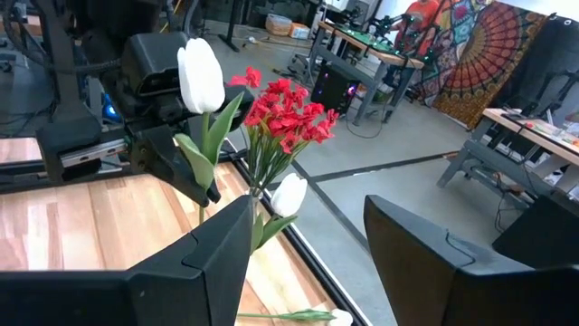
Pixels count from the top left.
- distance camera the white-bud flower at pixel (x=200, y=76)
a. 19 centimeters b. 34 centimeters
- a. 19 centimeters
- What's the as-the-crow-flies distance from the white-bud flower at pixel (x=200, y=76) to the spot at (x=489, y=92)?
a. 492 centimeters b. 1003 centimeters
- a. 492 centimeters
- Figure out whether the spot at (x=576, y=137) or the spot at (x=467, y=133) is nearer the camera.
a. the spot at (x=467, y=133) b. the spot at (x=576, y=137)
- b. the spot at (x=576, y=137)
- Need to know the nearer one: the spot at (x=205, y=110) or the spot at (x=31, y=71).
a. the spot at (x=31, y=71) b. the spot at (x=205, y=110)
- b. the spot at (x=205, y=110)
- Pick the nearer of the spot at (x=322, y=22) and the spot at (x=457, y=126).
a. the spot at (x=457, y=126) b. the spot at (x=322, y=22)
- b. the spot at (x=322, y=22)
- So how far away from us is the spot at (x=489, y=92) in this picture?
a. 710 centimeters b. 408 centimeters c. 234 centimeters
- b. 408 centimeters
